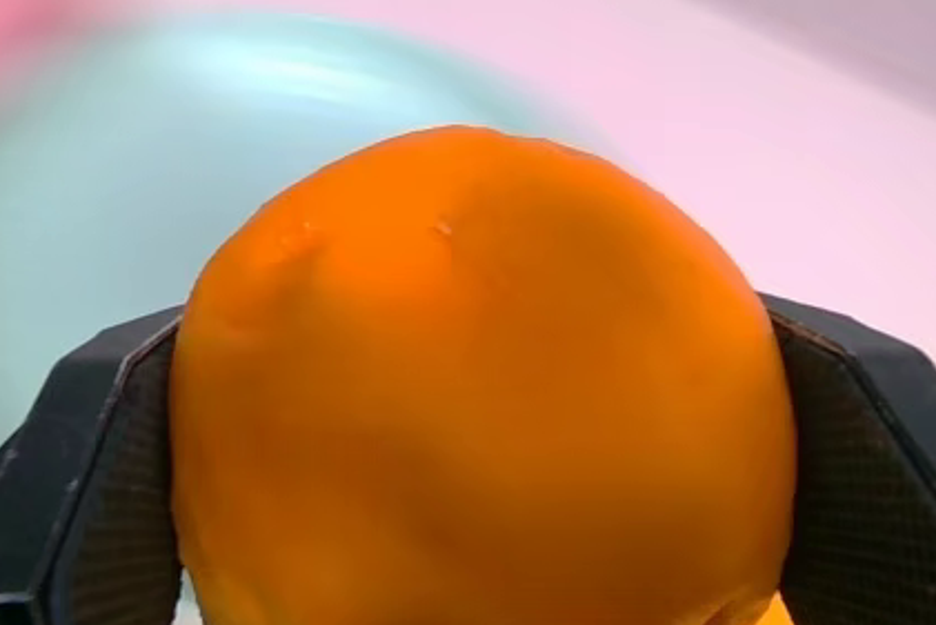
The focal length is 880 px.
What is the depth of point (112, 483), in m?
0.068
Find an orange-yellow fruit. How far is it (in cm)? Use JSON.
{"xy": [485, 428], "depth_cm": 7.0}
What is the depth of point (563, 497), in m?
0.069
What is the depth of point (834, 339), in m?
0.077
